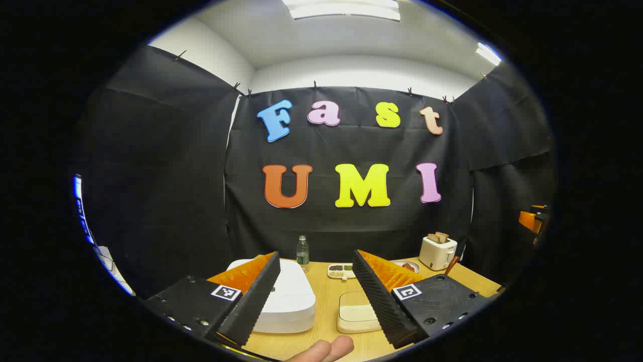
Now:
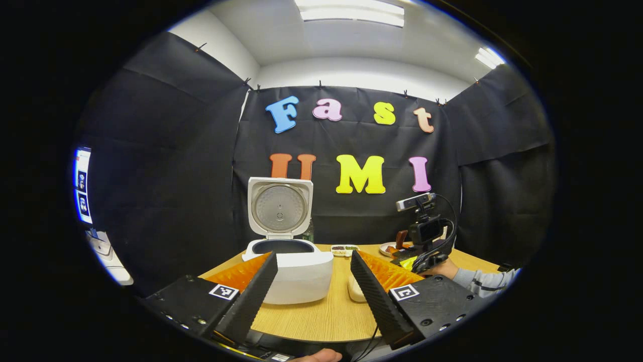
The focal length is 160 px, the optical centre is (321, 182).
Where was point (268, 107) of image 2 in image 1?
[259, 114]
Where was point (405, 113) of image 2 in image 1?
[411, 113]
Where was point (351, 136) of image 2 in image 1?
[351, 142]
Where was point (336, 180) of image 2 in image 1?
[336, 192]
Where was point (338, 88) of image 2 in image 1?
[335, 89]
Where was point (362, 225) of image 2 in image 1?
[365, 242]
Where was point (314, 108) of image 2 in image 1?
[309, 112]
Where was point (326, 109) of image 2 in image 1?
[322, 113]
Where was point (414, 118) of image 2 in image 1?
[420, 119]
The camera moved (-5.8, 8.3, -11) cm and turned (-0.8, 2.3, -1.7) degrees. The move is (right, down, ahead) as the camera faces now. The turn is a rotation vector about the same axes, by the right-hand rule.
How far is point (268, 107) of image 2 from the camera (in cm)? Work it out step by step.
Same point in image 1: (259, 114)
Lens distortion: too large to triangulate
Depth by eye ~ 123.8 cm
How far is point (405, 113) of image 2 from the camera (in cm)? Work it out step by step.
Same point in image 1: (411, 113)
Lens distortion: too large to triangulate
Depth by eye ~ 119.0 cm
